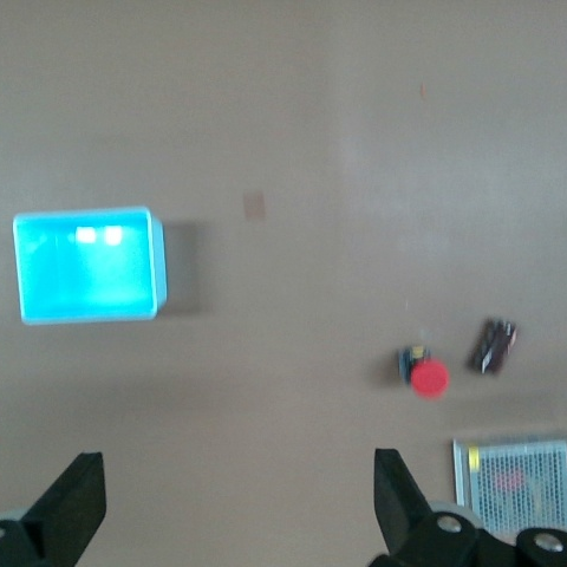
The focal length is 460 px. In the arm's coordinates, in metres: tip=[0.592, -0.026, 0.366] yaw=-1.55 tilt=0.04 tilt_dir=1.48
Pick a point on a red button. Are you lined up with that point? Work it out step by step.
Red button: pixel (430, 372)
Going straight down, the gripper lands at: (274, 314)
Offset right in the picture ≈ 0.160 m
Offset up in the picture ≈ -0.053 m
Picture right, in the arm's axes = (cos(yaw), sin(yaw)) = (cos(-1.55), sin(-1.55)) = (0.021, -1.000)
Picture up, in the arm's axes = (-sin(yaw), cos(yaw)) = (1.000, 0.021)
Move = offset right × picture right + offset up × picture up = 0.160 × (0.021, -1.000) + (-0.053) × (1.000, 0.021) = (-0.050, -0.161) m
Goal = tip + move = (0.592, -0.026) + (-0.050, -0.161) = (0.542, -0.187) m
Length of the move = √((-0.050)² + (-0.161)²) = 0.169 m
Lined up (within 0.02 m)? 0.169 ≥ 0.02, so no
